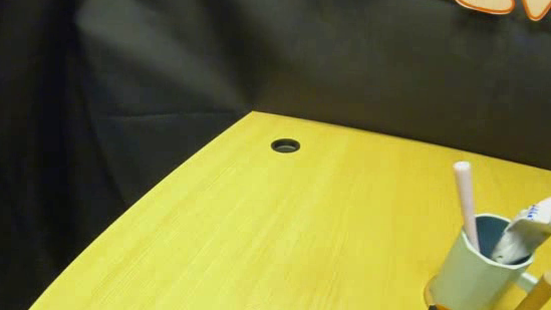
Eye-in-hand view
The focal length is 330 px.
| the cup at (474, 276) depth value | 0.210 meters |
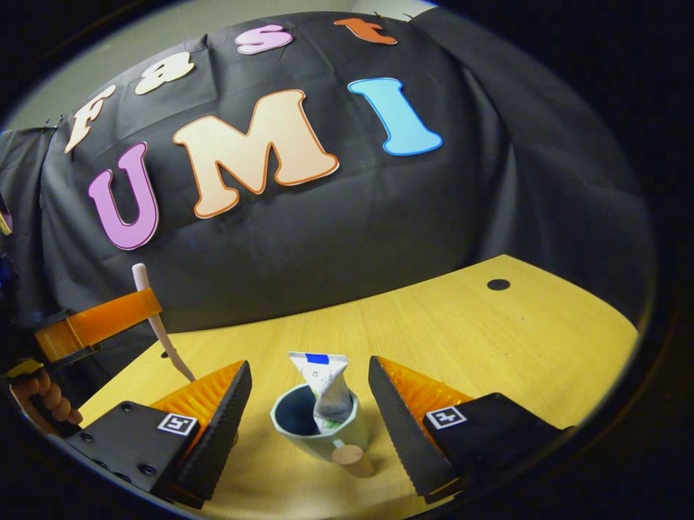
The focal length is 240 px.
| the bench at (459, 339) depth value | 0.324 meters |
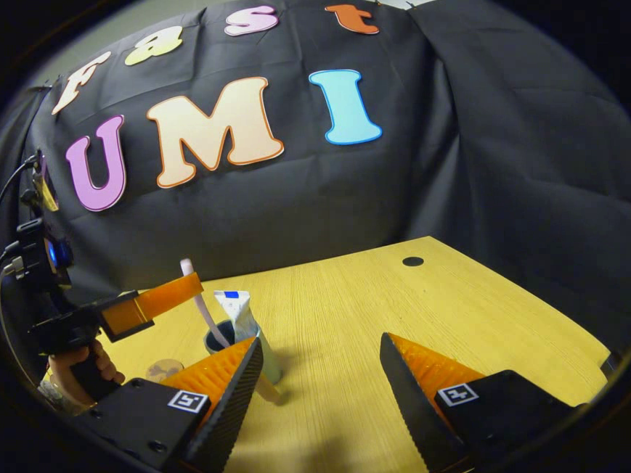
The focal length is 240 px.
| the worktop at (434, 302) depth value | 0.375 meters |
